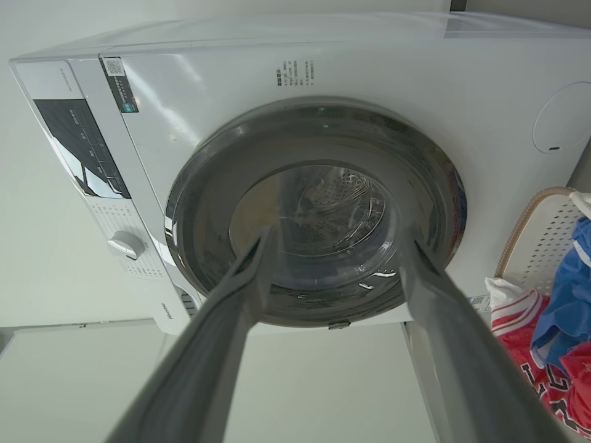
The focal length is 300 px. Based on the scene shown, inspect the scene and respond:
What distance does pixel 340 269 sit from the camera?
0.644 m

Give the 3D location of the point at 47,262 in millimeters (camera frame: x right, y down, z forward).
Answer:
(-1050, 173, 1390)

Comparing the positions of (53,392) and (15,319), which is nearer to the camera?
(53,392)

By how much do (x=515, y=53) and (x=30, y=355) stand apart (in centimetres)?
217.2

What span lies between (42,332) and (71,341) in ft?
0.678

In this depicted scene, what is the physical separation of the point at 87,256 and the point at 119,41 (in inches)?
46.71

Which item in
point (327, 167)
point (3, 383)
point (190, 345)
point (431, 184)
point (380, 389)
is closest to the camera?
point (190, 345)

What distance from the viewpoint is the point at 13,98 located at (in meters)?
0.948

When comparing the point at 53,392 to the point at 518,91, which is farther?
the point at 53,392

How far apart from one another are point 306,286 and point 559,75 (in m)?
0.555

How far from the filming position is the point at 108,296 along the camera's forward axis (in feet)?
5.058

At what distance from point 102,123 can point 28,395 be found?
1.616m

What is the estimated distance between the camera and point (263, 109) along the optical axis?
0.382 metres

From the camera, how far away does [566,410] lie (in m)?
0.359

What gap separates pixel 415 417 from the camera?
1177mm

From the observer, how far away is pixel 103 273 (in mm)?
1440

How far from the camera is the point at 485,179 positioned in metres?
0.469

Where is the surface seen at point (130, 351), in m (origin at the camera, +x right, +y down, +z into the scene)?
(-0.777, 0.614, 1.528)

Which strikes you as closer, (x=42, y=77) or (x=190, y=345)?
(x=190, y=345)

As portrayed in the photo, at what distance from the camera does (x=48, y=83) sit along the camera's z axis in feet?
1.308

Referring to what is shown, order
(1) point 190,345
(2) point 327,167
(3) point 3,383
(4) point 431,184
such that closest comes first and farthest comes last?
(1) point 190,345 → (4) point 431,184 → (2) point 327,167 → (3) point 3,383

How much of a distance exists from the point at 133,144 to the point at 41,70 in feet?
0.413

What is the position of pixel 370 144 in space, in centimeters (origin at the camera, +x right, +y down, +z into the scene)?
(9.9, -10.2, 39.2)
